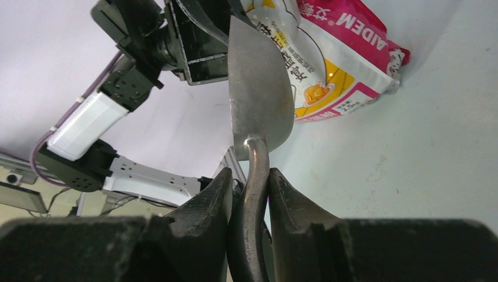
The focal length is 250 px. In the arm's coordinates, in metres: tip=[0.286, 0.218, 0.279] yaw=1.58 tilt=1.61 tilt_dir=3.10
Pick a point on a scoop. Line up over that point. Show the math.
Scoop: pixel (262, 100)
Spot straight below the gripper: (464, 258)
Gap right in the picture ≈ 0.028 m, ignoring height (the point only appears left of the landing spot because of the viewpoint)
Gap up in the picture ≈ 0.030 m
Picture right, in the arm's axes = (cos(yaw), sin(yaw)) = (cos(1.58), sin(1.58)) = (-0.009, 1.000)
Picture up, in the arm's axes = (-sin(yaw), cos(yaw)) = (-1.000, -0.009)
Move = gap right * picture right + gap up * picture up = 0.028 * (-0.009, 1.000) + 0.030 * (-1.000, -0.009) = (-0.030, 0.028) m
Goal = tip + move = (0.286, 0.218) + (-0.030, 0.028) = (0.256, 0.246) m
Length of the move = sqrt((-0.030)^2 + 0.028^2) = 0.041 m
Already lined up (within 0.02 m)? 0.041 >= 0.02, so no
